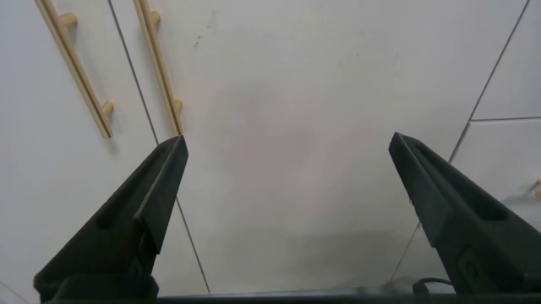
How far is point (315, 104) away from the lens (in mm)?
308

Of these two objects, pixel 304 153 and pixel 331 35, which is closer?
pixel 331 35

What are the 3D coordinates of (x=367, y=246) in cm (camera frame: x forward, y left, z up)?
(51.1, -18.5, -16.5)

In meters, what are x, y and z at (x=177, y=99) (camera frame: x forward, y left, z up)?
(0.294, 0.097, 0.063)

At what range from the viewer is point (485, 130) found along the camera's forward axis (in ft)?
1.142

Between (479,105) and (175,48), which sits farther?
(479,105)

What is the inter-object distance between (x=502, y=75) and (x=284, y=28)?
0.251 m

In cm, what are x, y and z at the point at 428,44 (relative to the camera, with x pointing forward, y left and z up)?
(27.1, -16.1, 11.4)

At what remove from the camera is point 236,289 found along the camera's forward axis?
1.952 ft

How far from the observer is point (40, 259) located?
464 millimetres

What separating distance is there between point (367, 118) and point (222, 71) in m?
0.175

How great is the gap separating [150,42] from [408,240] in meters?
0.518

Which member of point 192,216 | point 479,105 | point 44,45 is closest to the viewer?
point 44,45

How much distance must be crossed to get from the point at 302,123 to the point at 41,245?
1.502ft

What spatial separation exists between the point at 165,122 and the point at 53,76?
4.44 inches

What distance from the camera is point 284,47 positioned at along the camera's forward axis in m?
0.266

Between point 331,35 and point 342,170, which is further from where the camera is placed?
point 342,170

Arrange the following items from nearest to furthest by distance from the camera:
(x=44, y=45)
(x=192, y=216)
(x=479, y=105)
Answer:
(x=44, y=45)
(x=479, y=105)
(x=192, y=216)

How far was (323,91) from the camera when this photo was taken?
0.299 meters

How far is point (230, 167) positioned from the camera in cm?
36.3

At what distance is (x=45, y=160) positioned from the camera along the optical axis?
1.098 ft

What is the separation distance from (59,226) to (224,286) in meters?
0.326

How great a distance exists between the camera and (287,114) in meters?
0.315
